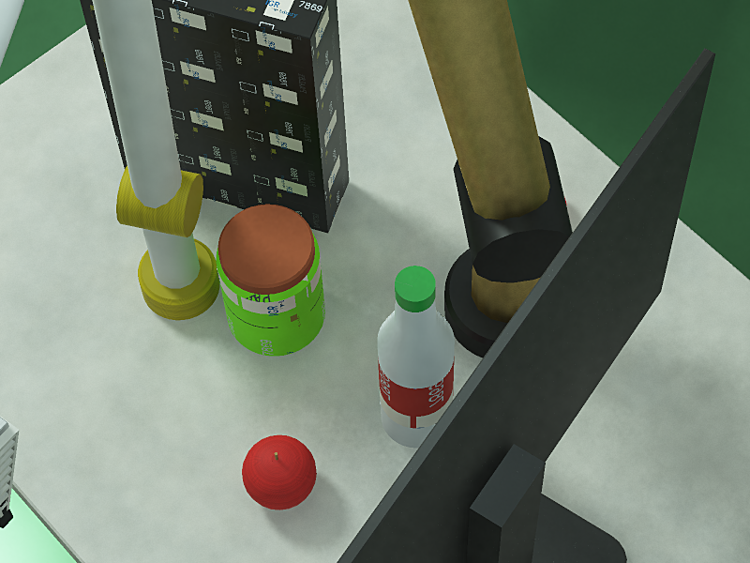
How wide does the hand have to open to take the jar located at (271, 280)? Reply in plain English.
The jar located at (271, 280) is approximately 0.08 m in width.
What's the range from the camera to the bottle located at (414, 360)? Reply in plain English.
The estimated depth of the bottle located at (414, 360) from the camera is 1.44 m.
